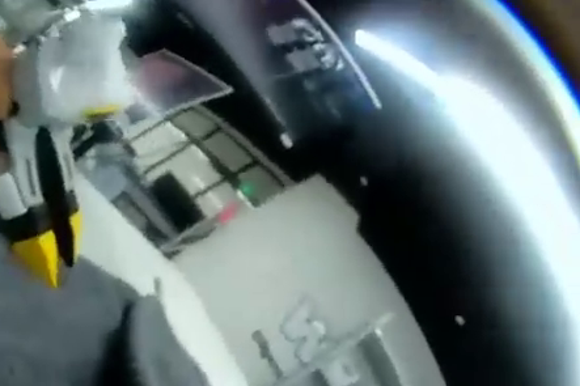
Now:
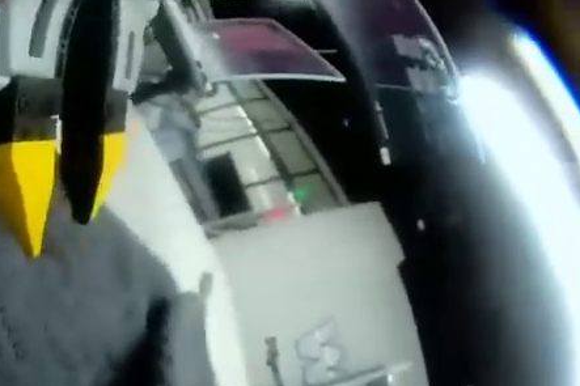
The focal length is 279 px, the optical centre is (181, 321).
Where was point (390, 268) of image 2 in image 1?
[350, 231]
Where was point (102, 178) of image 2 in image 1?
[75, 240]
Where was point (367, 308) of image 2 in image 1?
[338, 275]
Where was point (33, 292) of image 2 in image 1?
[56, 301]
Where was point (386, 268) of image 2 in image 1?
[346, 233]
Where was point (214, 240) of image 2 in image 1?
[175, 257]
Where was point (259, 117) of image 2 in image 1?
[189, 126]
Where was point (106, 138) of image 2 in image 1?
[71, 218]
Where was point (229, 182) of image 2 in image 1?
[178, 198]
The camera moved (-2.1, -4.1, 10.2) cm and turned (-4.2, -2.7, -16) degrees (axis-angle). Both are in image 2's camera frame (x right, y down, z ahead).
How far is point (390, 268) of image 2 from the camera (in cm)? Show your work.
Same point in image 1: (350, 231)
Lens distortion: too large to triangulate
Estimated depth ~ 230.4 cm
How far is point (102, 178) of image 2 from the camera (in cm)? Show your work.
Same point in image 1: (75, 240)
Lens distortion: too large to triangulate
Estimated depth ~ 11.2 cm
